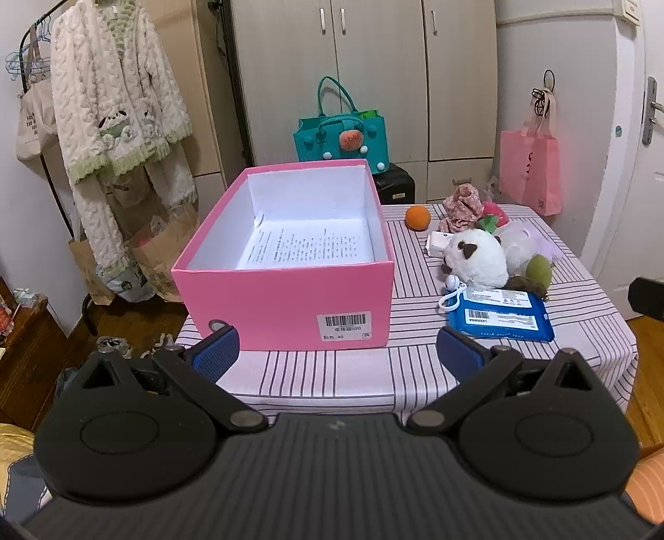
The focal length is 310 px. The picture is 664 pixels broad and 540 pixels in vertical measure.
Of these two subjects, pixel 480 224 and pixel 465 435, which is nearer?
pixel 465 435

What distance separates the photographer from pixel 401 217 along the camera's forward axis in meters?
0.544

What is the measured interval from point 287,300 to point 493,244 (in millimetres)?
253

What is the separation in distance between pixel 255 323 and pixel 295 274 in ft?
0.255

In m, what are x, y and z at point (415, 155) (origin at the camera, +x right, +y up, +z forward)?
(0.334, 0.419, 1.212)

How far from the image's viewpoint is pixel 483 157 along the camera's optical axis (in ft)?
4.093

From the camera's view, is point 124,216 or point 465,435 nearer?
point 465,435

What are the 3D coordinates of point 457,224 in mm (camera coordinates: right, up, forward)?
(190, 50, 452)

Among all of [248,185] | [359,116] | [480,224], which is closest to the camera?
[480,224]

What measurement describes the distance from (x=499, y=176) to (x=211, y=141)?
126.0 cm

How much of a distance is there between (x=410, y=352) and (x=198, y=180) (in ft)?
4.084

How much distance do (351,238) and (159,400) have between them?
43.8 centimetres

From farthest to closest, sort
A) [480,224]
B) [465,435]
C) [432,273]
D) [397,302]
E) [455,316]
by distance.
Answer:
[480,224], [432,273], [397,302], [455,316], [465,435]

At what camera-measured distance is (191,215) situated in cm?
118.0

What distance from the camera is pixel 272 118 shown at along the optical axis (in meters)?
1.048

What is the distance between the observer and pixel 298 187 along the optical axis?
1.672ft

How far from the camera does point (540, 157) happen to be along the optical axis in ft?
2.739

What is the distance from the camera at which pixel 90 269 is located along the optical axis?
105.5 cm

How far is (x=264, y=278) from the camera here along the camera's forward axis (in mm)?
258

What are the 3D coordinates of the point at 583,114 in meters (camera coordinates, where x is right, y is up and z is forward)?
(0.758, 0.434, 0.638)

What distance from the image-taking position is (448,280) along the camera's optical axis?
0.348 m

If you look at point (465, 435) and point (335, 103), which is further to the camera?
point (335, 103)

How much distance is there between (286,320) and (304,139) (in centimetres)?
77.5
